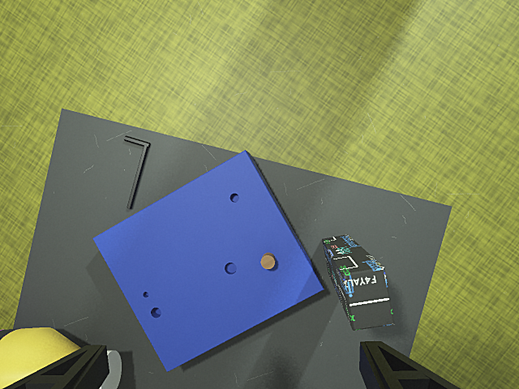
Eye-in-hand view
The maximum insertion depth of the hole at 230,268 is 0.005 m.
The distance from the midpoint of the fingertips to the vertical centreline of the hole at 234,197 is 0.041 m.
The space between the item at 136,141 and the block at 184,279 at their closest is 0.009 m.
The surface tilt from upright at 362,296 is 90°.
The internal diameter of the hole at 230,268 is 0.009 m.
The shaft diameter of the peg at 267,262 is 0.009 m.
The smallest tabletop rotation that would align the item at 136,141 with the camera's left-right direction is 73°.
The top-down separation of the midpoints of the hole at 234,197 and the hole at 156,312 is 0.101 m.
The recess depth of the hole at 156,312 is 0.007 m.
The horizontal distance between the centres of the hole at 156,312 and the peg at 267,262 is 0.091 m.
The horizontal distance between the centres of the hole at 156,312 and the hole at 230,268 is 0.064 m.
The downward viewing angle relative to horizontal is 85°.
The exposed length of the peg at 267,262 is 0.010 m.
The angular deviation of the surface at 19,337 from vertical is 13°.
